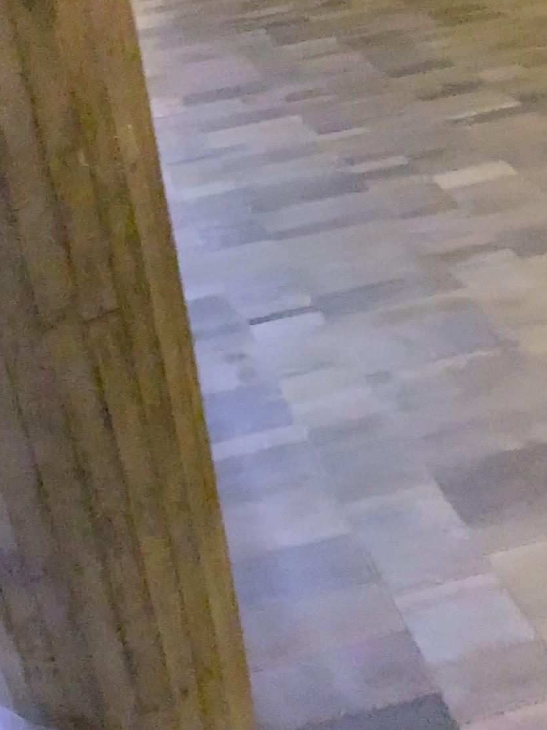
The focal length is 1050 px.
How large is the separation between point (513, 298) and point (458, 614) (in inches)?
68.0

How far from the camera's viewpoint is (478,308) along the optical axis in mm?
4135

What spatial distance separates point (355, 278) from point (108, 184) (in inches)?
120

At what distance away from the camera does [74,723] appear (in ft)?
6.32

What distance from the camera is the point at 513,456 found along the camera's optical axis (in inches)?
131

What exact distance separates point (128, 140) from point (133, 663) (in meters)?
0.94

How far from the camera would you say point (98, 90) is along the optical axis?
4.64 feet

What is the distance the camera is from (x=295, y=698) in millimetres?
2602

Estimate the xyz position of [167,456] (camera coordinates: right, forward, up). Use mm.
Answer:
(-178, 1756, -153)

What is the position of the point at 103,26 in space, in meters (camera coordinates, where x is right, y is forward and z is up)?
(-0.23, 1.41, 0.46)

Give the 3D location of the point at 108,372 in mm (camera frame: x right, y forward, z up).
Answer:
(-246, 1557, -11)

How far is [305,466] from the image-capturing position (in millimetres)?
3399

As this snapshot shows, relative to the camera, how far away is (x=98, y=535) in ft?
5.53

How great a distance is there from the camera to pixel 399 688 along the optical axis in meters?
2.59

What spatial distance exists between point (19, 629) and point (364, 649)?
117 centimetres

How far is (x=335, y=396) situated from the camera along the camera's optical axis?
3.72 metres
